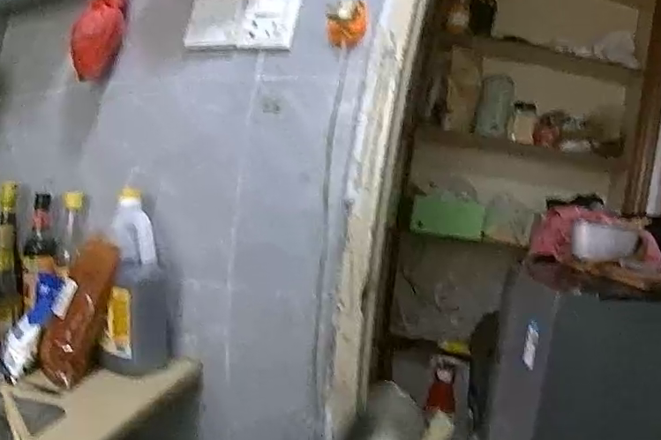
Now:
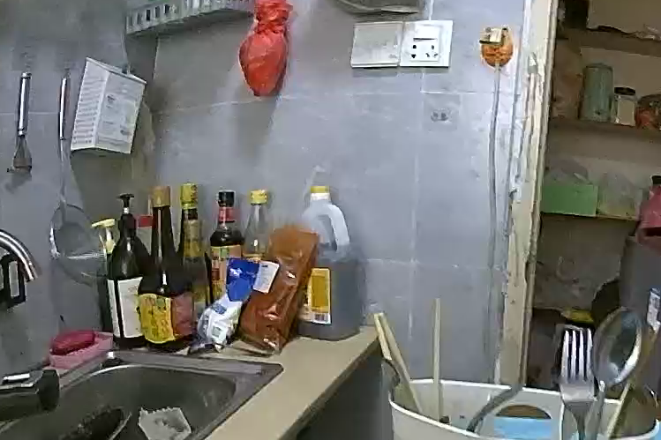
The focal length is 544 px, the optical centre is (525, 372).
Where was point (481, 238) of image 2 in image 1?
[309, 257]
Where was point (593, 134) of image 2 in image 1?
[486, 151]
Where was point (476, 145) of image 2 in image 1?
[310, 143]
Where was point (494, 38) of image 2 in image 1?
[344, 13]
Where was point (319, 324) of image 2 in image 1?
[120, 357]
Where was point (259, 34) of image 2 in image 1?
[93, 9]
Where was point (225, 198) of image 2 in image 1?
[41, 201]
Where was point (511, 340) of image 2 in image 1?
[343, 384]
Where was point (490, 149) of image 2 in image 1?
[326, 148]
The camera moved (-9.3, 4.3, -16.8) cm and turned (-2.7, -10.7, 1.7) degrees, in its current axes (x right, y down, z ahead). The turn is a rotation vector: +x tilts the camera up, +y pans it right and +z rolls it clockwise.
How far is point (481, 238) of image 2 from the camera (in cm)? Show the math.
Same point in image 1: (309, 257)
Lens distortion: too large to triangulate
Estimated depth ≈ 89.0 cm
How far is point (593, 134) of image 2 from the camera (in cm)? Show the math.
Same point in image 1: (486, 151)
Lens distortion: too large to triangulate
Estimated depth ≈ 204.1 cm
